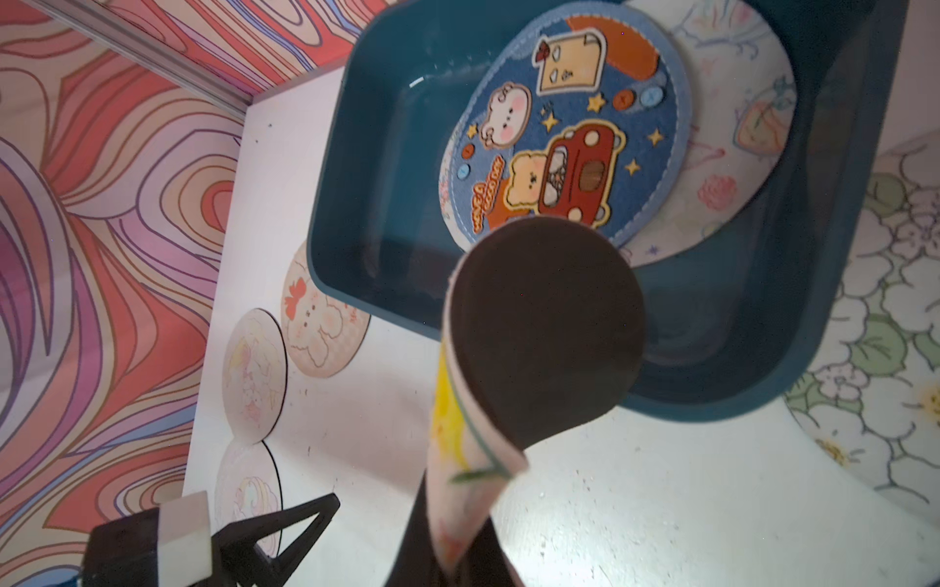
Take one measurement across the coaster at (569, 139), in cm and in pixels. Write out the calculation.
Real size: about 17.9 cm
Edges: (456, 127), (689, 122)
Size in the image = sqrt((689 - 456)^2 + (127 - 122)^2) = 233 px
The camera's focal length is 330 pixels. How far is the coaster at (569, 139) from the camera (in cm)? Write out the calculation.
Depth = focal length * real size / size in the image = 330 * 17.9 / 233 = 25.4 cm
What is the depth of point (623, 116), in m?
0.222
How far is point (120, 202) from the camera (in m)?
0.514
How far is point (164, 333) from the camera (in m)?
0.573
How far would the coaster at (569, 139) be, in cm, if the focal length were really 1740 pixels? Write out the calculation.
Depth = focal length * real size / size in the image = 1740 * 17.9 / 233 = 133.7 cm
